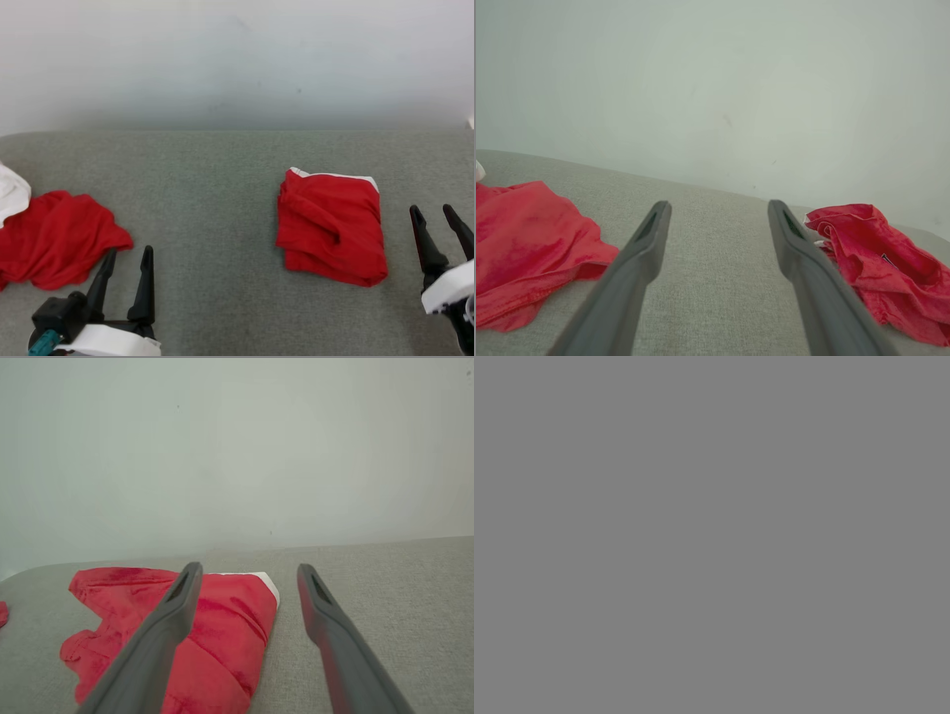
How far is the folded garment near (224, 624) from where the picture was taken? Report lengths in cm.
19.8 cm
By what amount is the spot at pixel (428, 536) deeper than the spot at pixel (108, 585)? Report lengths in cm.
33.8 cm
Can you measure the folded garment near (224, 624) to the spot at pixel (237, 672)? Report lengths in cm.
3.9 cm
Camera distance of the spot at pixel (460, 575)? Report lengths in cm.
24.2 cm
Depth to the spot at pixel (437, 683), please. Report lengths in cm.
15.6 cm
